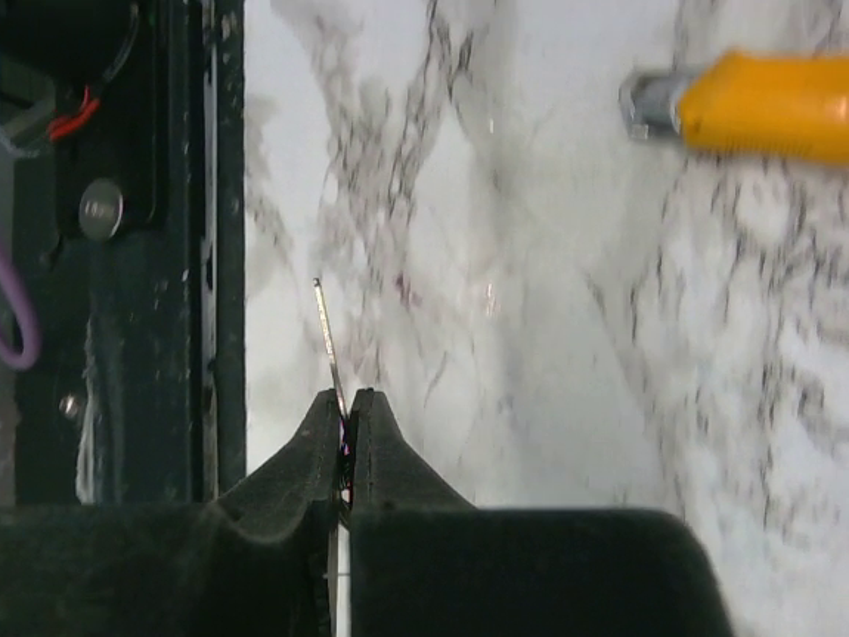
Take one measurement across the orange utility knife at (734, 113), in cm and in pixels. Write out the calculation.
Real size ≈ 2.8 cm
Edges: (733, 152), (736, 52)
Size in the image = sqrt((736 - 733)^2 + (152 - 52)^2) = 100 px
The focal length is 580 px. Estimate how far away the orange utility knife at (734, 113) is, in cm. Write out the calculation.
Distance = focal length * real size / size in the image = 580 * 2.8 / 100 = 16.2 cm
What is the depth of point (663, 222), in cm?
18.2
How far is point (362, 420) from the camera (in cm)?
11.8
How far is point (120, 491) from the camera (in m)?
0.282
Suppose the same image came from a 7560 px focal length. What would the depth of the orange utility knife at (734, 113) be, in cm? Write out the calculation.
Distance = focal length * real size / size in the image = 7560 * 2.8 / 100 = 211.7 cm
